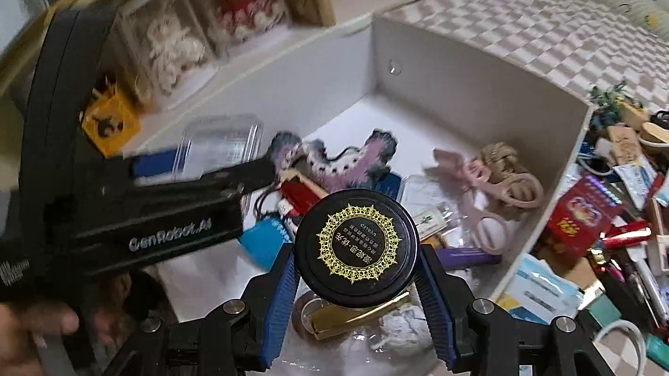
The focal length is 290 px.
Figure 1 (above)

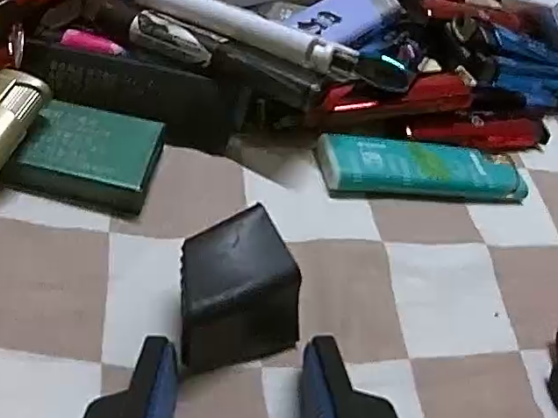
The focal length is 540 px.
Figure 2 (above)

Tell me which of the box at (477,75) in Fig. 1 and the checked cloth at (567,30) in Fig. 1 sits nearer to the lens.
the box
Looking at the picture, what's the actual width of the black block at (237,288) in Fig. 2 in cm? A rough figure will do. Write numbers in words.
three centimetres
